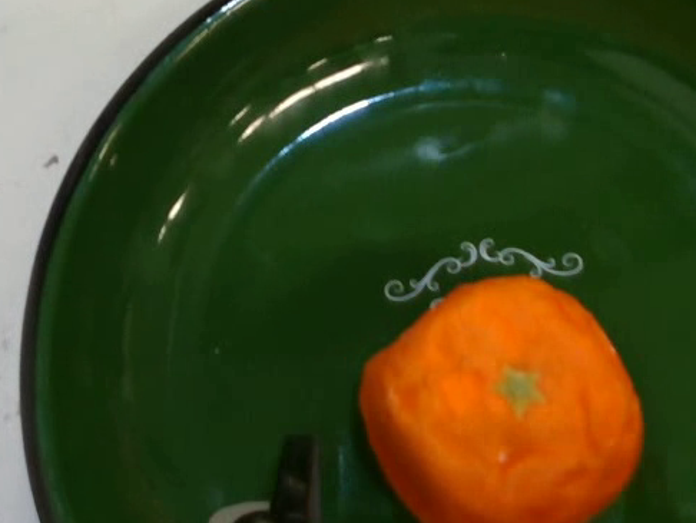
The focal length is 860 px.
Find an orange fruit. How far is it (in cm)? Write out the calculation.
Pixel: (500, 404)
Endpoints: (400, 496), (608, 340)
Size in pixels = √((608 − 400)² + (496 − 340)²) = 260 px
Real size ≈ 6.0 cm
Depth = focal length × real size ÷ size in pixels = 860 × 6.0 ÷ 260 = 19.8 cm
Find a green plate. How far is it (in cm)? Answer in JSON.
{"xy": [357, 139], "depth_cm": 24.7}
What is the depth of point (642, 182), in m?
0.240
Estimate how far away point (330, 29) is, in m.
0.243
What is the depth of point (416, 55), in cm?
24.8
